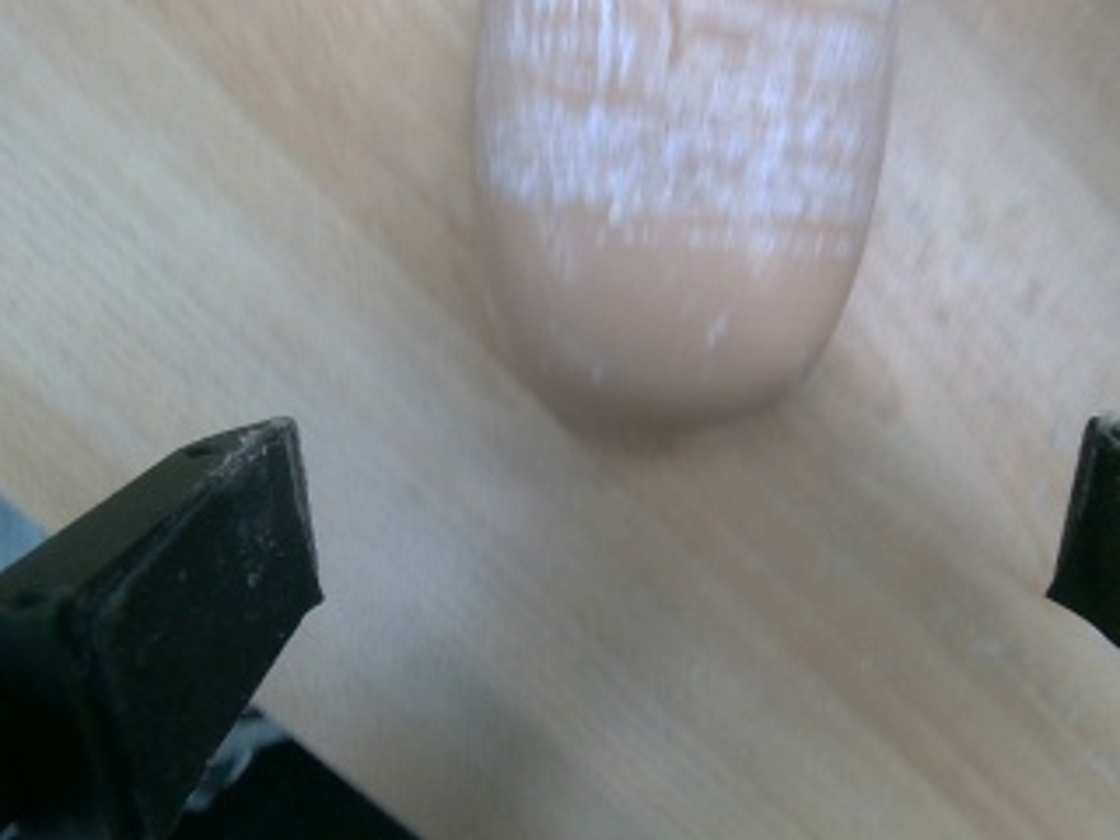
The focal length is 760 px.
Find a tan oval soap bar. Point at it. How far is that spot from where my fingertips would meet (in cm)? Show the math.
Where the fingertips would meet: pixel (702, 478), depth ~ 11.2 cm
Tan oval soap bar: pixel (684, 113), depth ~ 9.7 cm
Forward = object depth - fingertip depth = 9.7 - 11.2 = -1.5 cm
Right of the fingertips ~ -0.3 cm
Down from the fingertips ~ -4.8 cm
Straight-line distance = sqrt(forward**2 + right**2 + down**2) = sqrt((-1.5)**2 + (-0.3)**2 + (-4.8)**2) = 5.0 cm
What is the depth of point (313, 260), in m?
0.13
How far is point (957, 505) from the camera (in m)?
0.14
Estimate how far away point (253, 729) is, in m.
0.14
